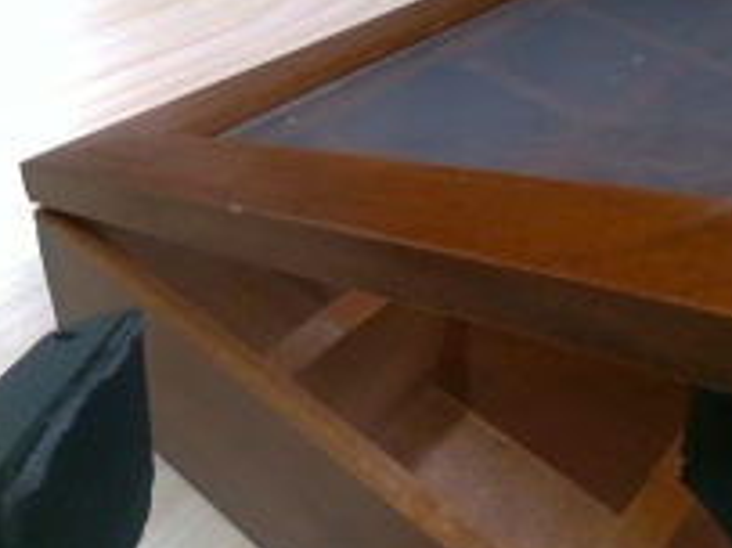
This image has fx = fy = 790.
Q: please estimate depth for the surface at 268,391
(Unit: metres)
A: 0.135 m
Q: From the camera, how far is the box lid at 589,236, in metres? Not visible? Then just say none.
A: 0.087 m
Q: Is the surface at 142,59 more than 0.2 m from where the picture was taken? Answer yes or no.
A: Yes
